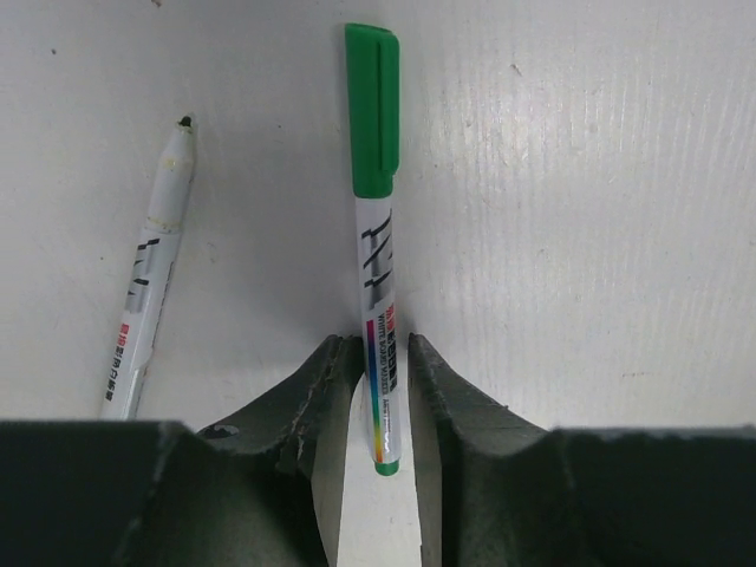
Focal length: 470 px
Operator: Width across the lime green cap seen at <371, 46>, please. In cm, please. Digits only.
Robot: 1.2
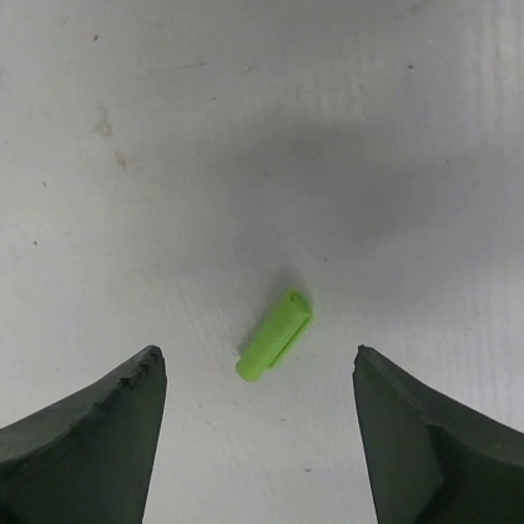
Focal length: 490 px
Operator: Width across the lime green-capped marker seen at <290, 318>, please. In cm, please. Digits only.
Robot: 1.4
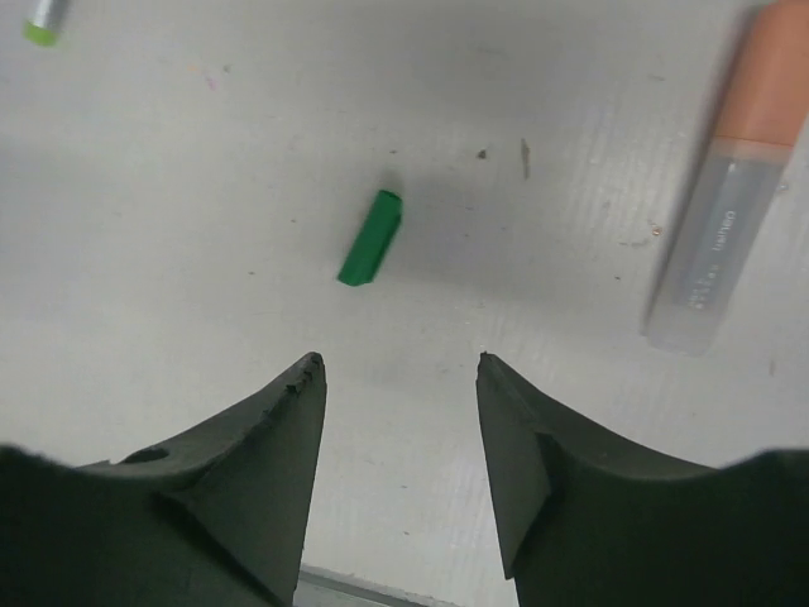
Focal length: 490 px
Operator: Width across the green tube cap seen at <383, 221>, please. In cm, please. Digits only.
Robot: 1.3
